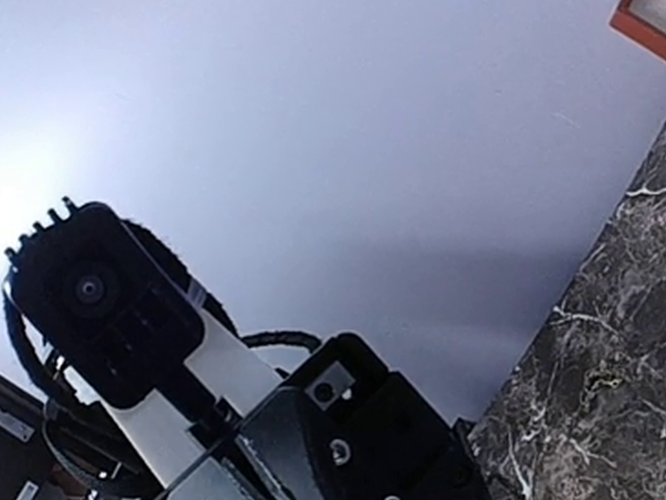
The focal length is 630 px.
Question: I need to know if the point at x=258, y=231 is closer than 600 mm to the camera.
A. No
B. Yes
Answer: A.

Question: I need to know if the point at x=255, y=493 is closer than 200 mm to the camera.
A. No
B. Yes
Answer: B.

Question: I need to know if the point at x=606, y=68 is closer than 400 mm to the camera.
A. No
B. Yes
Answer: A.

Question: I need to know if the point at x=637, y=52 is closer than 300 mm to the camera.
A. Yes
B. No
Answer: B.

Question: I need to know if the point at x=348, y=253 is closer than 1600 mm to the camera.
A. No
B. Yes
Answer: B.

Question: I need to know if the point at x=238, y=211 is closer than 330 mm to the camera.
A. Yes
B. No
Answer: B.

